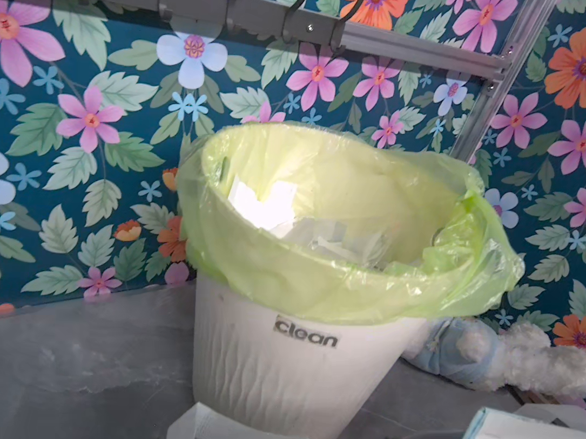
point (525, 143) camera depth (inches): 29.3
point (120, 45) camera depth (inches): 16.7
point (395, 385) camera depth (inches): 21.8
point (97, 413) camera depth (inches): 15.9
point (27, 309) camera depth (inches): 19.4
